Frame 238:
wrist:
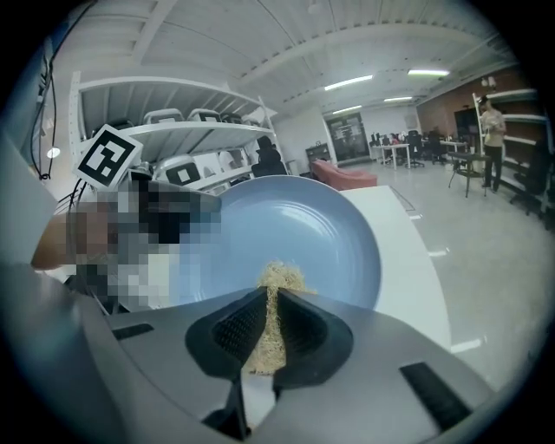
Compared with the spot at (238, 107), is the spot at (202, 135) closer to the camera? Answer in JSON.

{"answer": true}

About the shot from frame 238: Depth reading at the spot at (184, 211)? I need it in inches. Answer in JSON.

{"answer_in": 5.8}

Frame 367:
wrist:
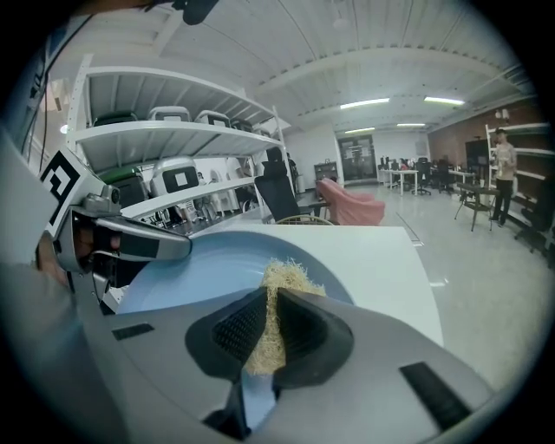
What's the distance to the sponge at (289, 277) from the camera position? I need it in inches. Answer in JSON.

{"answer_in": 4.6}

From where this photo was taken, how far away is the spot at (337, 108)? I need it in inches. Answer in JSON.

{"answer_in": 111.1}

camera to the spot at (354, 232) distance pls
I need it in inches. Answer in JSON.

{"answer_in": 14.0}

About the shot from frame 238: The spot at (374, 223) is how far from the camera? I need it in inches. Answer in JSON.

{"answer_in": 9.8}

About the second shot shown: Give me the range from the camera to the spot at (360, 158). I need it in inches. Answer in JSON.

{"answer_in": 177.1}

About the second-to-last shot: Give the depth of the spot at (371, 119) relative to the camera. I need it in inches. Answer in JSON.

{"answer_in": 139.9}

